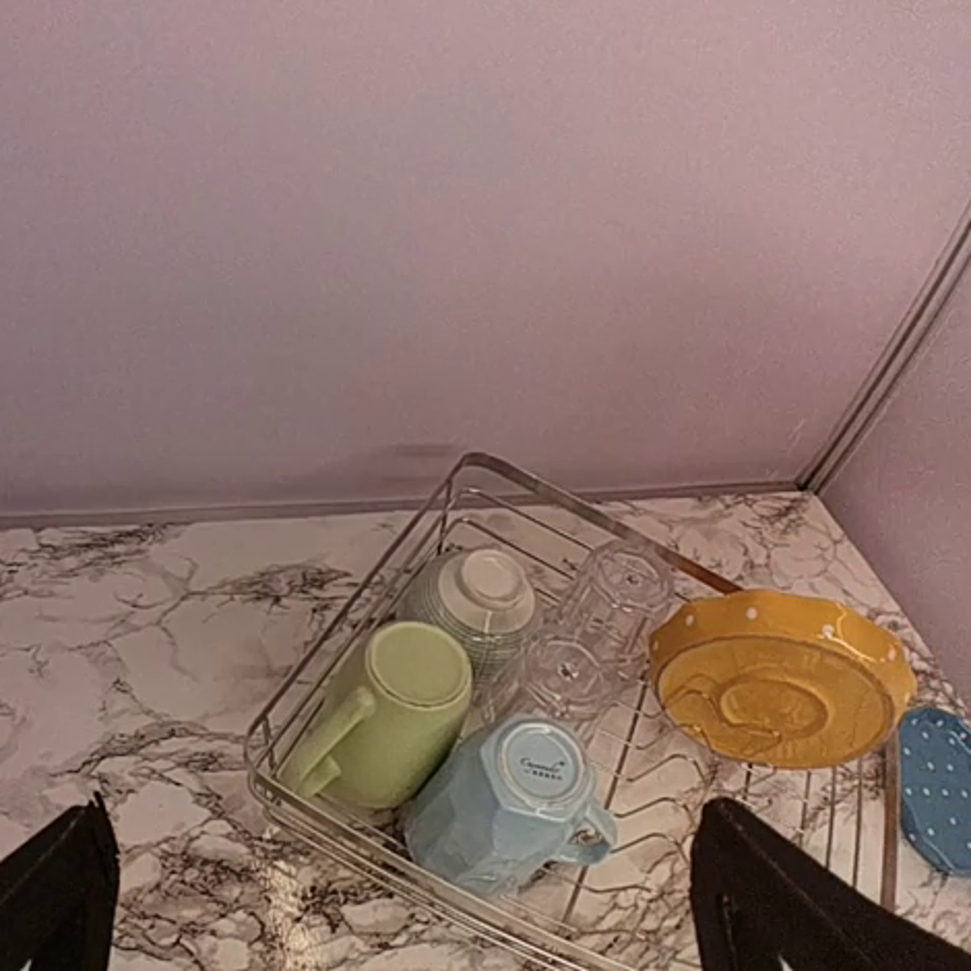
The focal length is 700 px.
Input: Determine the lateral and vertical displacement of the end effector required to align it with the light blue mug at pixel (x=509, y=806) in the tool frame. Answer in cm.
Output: Aligning the claw with the light blue mug at pixel (x=509, y=806) in the gripper's frame takes 5.2 centimetres right and 17.5 centimetres down.
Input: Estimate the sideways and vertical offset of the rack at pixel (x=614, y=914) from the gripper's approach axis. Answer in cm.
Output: In the end effector's frame, pointing the fingers straight at the rack at pixel (x=614, y=914) calls for a shift of 14.4 centimetres right and 33.0 centimetres down.
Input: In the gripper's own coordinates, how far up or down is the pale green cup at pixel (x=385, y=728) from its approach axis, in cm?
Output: The up/down move of the end effector in its own frame that lines it up with the pale green cup at pixel (x=385, y=728) is 16.8 centimetres down.
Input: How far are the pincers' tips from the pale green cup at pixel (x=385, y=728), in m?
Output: approx 0.260 metres
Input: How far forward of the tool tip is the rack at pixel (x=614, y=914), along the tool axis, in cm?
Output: Around 17.3 centimetres forward.
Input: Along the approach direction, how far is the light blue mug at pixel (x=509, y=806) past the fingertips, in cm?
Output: The light blue mug at pixel (x=509, y=806) is 15.1 centimetres ahead.
